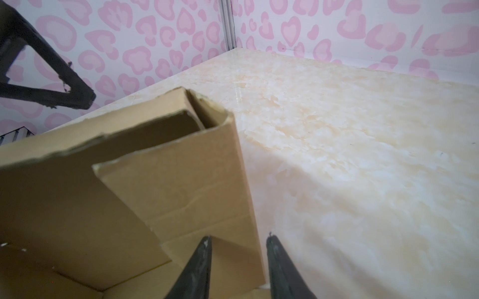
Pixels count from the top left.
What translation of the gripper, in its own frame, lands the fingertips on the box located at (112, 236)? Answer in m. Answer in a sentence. The TCP reaches the box located at (112, 236) after a tool-frame translation of 0.098 m left, 0.026 m down and 0.025 m forward.
